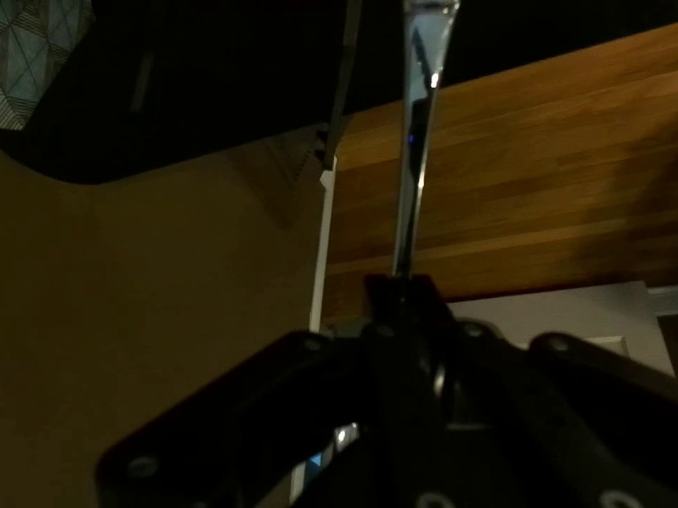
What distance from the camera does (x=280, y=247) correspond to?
1.077 m

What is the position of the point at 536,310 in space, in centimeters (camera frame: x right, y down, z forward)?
(68.2, 19.8, 185.5)

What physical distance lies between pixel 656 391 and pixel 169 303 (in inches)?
28.24

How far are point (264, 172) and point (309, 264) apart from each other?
281 millimetres

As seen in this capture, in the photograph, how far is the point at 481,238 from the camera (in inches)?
66.96

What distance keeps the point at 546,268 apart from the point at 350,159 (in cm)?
80.5

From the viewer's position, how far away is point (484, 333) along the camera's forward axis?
13.1 centimetres

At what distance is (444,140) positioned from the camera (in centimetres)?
141.1

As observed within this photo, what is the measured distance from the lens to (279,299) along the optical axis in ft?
3.524

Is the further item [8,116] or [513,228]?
[513,228]

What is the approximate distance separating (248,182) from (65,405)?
1.694 feet

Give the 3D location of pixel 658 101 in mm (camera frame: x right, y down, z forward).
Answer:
(752, -360, 1287)

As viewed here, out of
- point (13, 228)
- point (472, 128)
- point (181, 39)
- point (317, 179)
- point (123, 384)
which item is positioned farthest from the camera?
point (472, 128)

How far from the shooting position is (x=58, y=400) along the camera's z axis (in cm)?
57.1

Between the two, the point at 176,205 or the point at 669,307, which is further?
the point at 669,307

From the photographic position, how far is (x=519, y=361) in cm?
11.3

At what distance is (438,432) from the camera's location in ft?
0.284

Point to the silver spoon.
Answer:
[423, 77]
